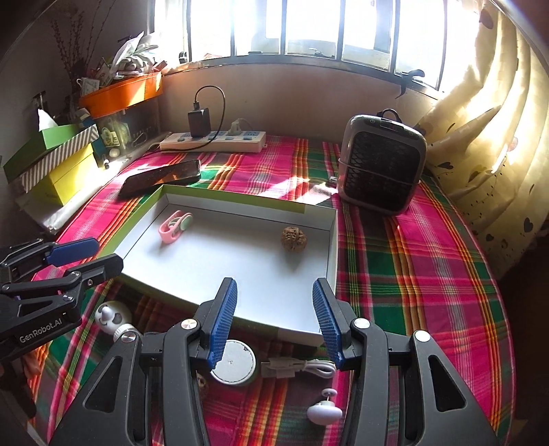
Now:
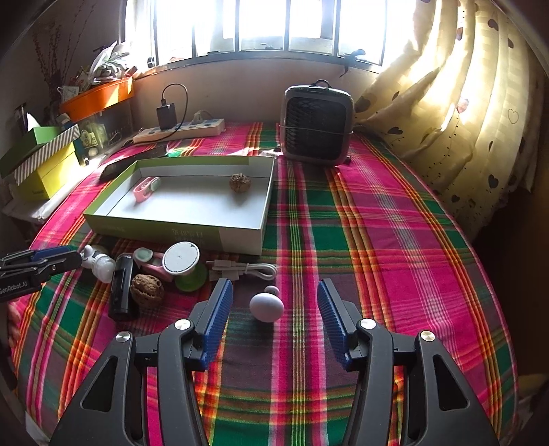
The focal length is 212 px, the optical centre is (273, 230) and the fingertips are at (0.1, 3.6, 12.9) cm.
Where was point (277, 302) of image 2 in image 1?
[338, 414]
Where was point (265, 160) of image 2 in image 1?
[324, 210]
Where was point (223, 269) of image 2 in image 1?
[279, 368]
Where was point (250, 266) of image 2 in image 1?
[309, 364]
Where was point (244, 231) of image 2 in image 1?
[307, 335]
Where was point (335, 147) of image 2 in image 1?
[400, 198]
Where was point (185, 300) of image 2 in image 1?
[232, 394]
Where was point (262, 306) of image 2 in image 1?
[321, 417]
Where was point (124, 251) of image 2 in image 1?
[150, 316]
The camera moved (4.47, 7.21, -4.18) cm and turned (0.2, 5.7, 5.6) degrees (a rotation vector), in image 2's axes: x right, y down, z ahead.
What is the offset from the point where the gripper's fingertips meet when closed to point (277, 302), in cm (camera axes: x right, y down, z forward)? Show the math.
Same point in image 1: (338, 414)
Lens distortion: too large to triangulate
Depth ~ 14.6 cm
Right of the camera ~ 0.3 cm
Down from the camera ~ 5.2 cm
From the fingertips = (right, down, depth) - fingertips = (0.3, 5.2, 14.6) - (0.1, 3.6, 12.9) = (0.2, 1.6, 1.7) cm
Between the fingers? no
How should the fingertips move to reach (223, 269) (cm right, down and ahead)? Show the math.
Same point in image 1: (279, 368)
Lens distortion: too large to triangulate
Depth ~ 17.9 cm
Right of the camera = (x - centre x) * depth / focal length = (223 - 273) * 17.9 / 212 = -4.2 cm
Down from the camera = (y - centre y) * depth / focal length = (269 - 230) * 17.9 / 212 = 3.3 cm
From the fingertips = (right, down, depth) - fingertips = (-4.2, 3.3, 17.9) - (0.1, 3.6, 12.9) = (-4.3, -0.3, 5.0) cm
Between the fingers? no
